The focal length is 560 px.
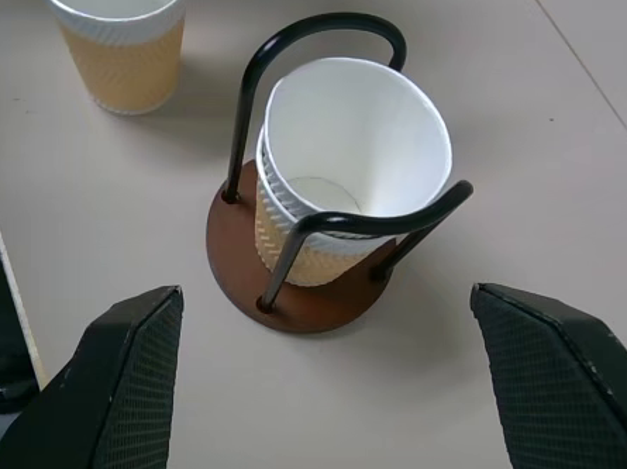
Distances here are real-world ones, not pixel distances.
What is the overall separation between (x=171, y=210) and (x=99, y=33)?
100mm

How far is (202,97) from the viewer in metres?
0.340

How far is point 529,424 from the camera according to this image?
86 mm

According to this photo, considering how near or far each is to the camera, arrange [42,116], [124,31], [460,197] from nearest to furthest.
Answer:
[460,197], [124,31], [42,116]

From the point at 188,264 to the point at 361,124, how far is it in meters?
0.119

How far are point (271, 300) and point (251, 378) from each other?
4.5 centimetres

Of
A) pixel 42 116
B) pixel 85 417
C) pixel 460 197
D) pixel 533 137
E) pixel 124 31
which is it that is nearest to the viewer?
pixel 85 417

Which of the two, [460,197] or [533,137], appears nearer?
[460,197]

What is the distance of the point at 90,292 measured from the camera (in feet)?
0.922

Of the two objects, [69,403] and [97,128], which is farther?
[97,128]

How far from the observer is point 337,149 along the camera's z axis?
0.886ft

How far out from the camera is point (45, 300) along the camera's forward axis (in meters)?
0.273

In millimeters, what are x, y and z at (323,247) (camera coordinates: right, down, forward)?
(4, 5, 225)

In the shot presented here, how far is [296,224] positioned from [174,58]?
0.502 ft

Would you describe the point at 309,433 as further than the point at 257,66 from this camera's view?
Yes

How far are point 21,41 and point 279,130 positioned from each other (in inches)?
7.77

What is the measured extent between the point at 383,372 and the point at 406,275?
5.8cm

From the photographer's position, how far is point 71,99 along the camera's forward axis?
0.320 meters

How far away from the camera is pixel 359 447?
11.14 inches

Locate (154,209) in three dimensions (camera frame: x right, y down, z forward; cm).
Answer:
(-8.9, -1.4, 30.7)

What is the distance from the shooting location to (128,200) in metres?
0.305

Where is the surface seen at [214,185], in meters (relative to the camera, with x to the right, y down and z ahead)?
(-0.057, -0.028, 0.320)

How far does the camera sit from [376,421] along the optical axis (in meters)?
0.289
